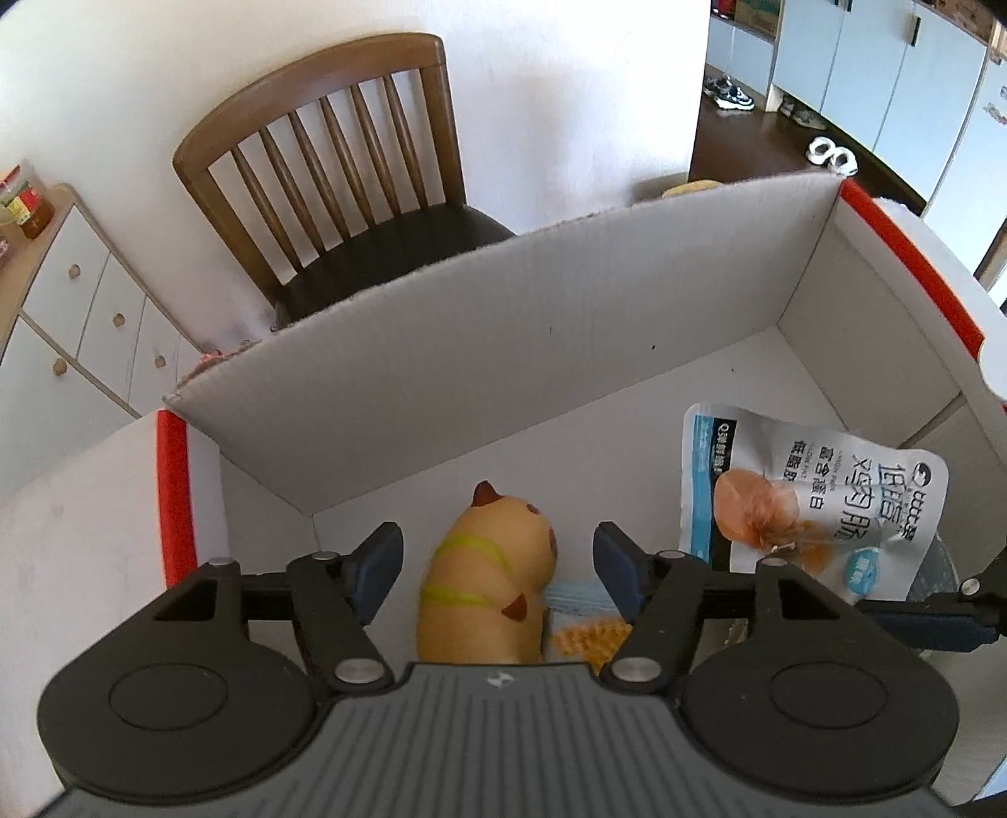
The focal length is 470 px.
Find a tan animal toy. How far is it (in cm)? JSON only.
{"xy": [484, 565], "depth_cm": 15.0}
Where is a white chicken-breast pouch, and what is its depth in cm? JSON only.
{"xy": [812, 496], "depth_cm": 13.7}
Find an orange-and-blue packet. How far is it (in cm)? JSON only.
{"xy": [585, 628], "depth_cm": 16.2}
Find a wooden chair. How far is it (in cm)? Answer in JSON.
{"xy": [352, 189], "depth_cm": 73.4}
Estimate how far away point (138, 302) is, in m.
0.691
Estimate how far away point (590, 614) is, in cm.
16.9
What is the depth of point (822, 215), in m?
0.157
